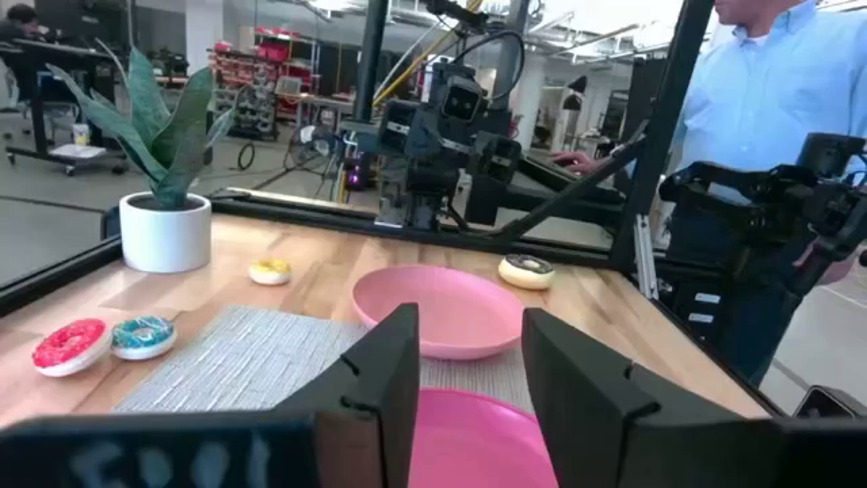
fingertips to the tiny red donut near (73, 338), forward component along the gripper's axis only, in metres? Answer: 0.173 metres
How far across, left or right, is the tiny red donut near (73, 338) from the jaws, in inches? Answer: Left by 10.7 inches
